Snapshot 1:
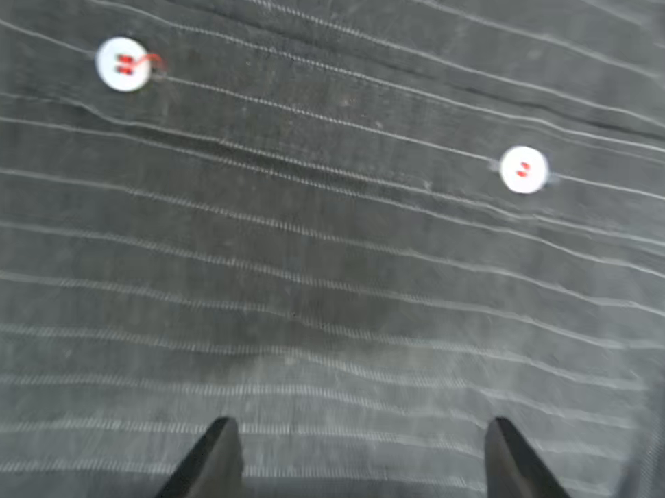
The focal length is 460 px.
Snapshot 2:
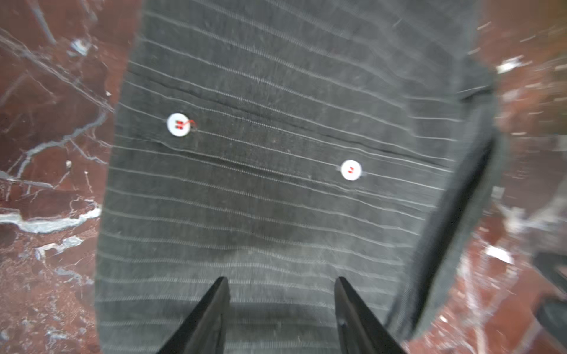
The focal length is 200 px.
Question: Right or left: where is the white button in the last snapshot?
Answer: left

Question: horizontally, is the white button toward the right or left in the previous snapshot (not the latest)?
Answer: left

